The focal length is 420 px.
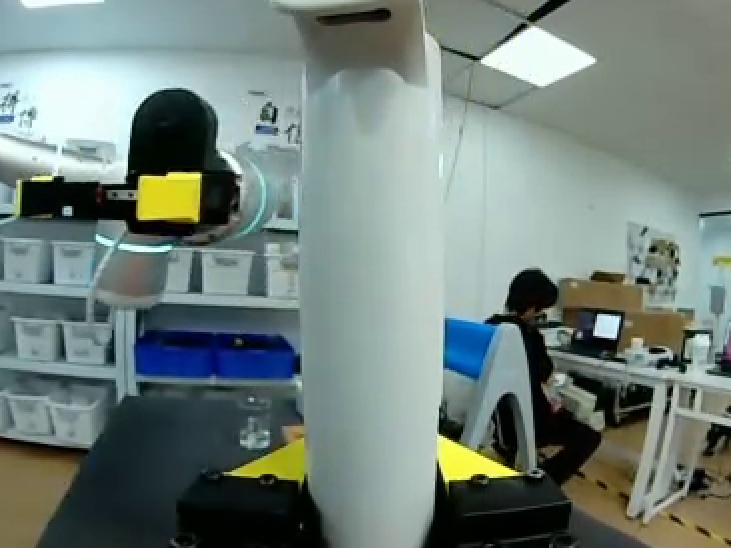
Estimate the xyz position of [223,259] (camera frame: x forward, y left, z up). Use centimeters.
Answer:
(208.6, 72.9, 8.0)

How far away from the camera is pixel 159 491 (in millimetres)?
492

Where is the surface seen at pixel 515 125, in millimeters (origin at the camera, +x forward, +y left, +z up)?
(3403, -1314, 1325)

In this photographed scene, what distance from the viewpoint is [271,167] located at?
269.0 cm

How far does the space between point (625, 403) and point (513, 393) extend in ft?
10.884

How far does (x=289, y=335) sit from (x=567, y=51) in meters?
2.622

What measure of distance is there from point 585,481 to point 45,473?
295.0 cm

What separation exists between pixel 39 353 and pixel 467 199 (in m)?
3.120

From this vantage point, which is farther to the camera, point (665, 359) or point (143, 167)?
point (665, 359)

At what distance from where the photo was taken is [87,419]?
1765 mm

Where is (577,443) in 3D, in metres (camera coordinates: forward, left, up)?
(1.723, -1.014, -0.806)

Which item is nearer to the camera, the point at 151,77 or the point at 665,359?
the point at 665,359

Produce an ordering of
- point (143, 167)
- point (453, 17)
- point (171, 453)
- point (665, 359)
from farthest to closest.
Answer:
1. point (453, 17)
2. point (665, 359)
3. point (171, 453)
4. point (143, 167)

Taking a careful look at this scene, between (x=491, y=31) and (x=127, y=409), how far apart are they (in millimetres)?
2603

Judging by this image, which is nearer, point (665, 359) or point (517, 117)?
point (665, 359)

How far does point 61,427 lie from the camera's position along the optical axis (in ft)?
5.610

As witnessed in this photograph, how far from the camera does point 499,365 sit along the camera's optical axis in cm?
44.7

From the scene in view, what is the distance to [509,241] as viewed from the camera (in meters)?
3.352

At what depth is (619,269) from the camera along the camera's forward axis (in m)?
3.850

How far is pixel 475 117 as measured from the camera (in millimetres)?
3263

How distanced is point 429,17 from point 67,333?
8.791ft

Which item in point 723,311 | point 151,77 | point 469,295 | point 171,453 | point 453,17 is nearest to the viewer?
point 171,453

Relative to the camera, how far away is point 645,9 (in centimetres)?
157.4
